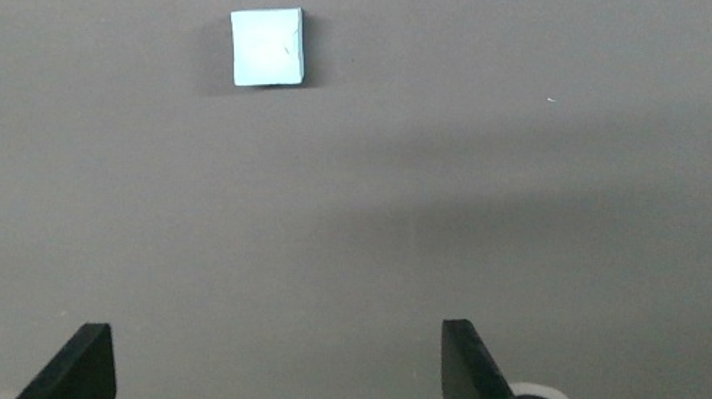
Prompt: Can I get the width of the blue block?
Response: Approximately 60 mm

Prompt: Need depth of the blue block from the camera.
Response: Approximately 482 mm

